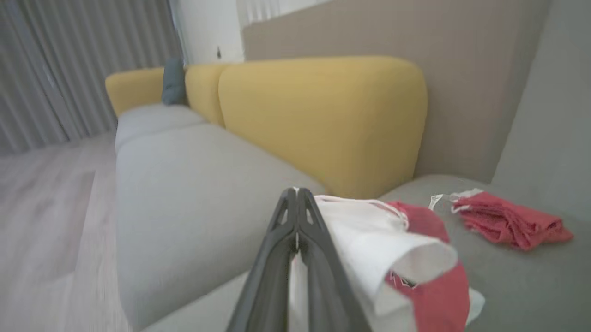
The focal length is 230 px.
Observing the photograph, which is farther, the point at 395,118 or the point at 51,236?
the point at 51,236

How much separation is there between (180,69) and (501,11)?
213.5 cm

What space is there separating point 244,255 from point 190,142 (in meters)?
0.74

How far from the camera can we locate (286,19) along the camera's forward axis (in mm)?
1139

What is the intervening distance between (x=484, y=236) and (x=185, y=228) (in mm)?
620

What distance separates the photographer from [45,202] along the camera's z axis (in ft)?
4.48

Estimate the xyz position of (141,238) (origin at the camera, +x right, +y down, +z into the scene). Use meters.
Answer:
(-0.358, 0.146, 0.515)

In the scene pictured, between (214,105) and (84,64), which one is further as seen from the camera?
(84,64)

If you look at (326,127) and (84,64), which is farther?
(84,64)

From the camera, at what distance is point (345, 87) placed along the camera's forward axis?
0.59 m

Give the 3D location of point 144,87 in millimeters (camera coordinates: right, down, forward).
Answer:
(-1462, -857, 2133)

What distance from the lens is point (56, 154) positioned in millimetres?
2176

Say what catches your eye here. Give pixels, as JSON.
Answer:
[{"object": "garment", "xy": [392, 258]}]

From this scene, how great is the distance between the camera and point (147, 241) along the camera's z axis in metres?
0.50

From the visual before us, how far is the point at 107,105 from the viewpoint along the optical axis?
2736 millimetres

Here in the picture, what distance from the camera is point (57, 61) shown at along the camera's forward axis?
2.32m

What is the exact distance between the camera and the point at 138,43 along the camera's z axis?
8.840ft

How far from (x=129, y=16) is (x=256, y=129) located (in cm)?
286.1
